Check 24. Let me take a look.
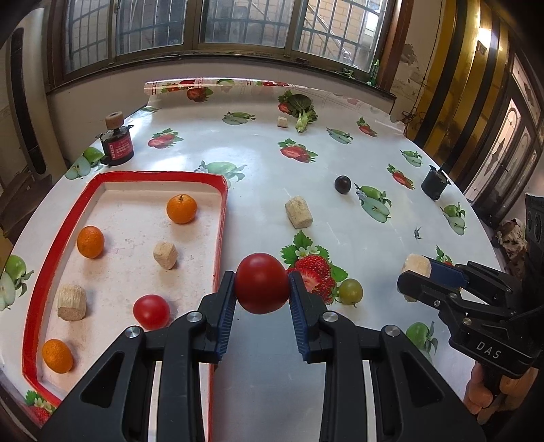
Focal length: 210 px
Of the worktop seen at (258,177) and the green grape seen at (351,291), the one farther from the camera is the worktop.
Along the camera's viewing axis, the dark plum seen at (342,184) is 308 millimetres out.
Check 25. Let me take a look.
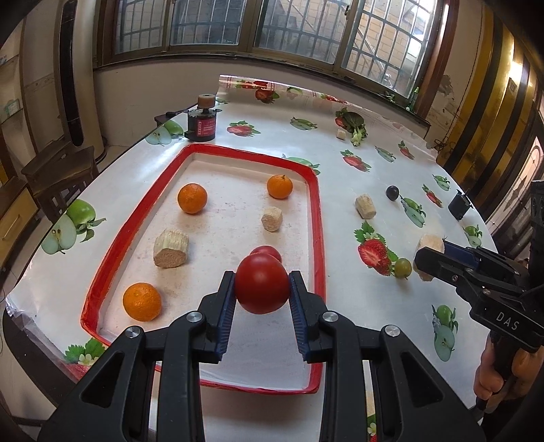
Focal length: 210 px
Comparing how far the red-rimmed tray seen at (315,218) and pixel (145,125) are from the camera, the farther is pixel (145,125).
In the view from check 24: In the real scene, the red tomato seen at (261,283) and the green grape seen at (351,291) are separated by 128 millimetres, point to point.
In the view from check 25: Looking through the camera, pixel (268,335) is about 169 millimetres away.
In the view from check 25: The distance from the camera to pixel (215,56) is 1033 millimetres.
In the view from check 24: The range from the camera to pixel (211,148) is 357 millimetres.
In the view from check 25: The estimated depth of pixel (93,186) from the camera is 225 millimetres.
